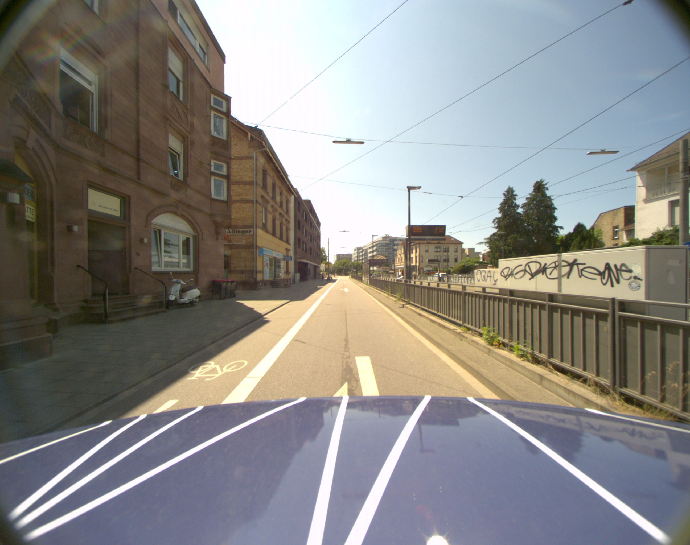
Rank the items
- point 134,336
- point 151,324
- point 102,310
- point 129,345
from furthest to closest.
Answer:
point 151,324
point 102,310
point 134,336
point 129,345

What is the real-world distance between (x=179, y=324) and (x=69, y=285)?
8.79 ft

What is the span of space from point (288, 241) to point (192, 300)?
2283 centimetres

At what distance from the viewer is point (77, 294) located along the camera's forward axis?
649 cm

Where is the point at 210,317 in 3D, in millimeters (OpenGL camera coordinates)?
(-4795, -1511, -8565)

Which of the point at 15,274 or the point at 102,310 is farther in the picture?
the point at 102,310

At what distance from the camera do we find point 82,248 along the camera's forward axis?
6.62 meters

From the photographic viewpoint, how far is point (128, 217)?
8.08m

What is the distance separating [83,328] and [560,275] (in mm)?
10176

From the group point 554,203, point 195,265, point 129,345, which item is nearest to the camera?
point 129,345

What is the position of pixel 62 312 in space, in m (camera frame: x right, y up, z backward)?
(-7.15, -0.94, -6.09)

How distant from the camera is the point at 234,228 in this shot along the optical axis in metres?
20.2

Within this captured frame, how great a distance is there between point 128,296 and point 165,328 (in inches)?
103

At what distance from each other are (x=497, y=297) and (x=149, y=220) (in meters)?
11.2

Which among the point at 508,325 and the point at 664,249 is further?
the point at 664,249

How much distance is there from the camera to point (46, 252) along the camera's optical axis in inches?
228

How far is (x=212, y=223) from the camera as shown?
13.1 m

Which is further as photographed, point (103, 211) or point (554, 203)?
point (554, 203)

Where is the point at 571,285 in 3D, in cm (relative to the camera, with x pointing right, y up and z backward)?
(252, -12, -271)

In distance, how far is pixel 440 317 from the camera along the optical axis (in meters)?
6.28

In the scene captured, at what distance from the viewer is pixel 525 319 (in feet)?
10.8

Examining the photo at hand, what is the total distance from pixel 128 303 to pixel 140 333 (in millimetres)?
2567

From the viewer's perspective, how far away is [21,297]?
12.8ft
